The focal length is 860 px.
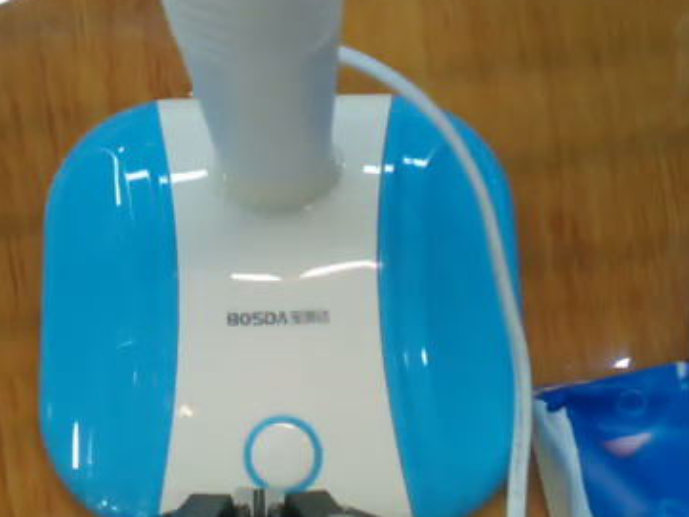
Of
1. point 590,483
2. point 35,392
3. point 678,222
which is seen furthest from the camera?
point 678,222

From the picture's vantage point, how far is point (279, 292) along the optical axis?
28.7 cm

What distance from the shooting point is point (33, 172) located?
324mm

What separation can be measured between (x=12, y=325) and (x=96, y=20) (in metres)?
0.124

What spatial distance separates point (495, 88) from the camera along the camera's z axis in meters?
0.342

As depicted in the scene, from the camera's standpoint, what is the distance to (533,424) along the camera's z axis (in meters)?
0.301

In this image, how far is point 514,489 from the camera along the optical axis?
0.286m

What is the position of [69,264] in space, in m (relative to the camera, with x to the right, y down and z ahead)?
(-0.095, 0.002, 0.291)

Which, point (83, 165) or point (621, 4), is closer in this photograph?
point (83, 165)

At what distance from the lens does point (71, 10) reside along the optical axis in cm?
33.6

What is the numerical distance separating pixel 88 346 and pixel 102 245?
0.114ft

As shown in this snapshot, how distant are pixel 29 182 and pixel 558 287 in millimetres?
204

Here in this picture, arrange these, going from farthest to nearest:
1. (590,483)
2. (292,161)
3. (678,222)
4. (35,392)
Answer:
1. (678,222)
2. (35,392)
3. (590,483)
4. (292,161)

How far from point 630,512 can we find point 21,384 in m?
0.212

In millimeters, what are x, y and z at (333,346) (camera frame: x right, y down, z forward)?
(-4, 29, 286)

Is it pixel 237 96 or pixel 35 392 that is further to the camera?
pixel 35 392

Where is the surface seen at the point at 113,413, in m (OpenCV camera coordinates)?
(-0.077, 0.051, 0.281)

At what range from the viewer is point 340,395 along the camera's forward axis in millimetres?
284

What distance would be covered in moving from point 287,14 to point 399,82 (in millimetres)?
143

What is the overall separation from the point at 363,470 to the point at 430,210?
0.091 m

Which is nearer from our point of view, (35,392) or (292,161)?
(292,161)

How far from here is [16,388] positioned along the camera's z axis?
0.309m

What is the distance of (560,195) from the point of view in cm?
33.6
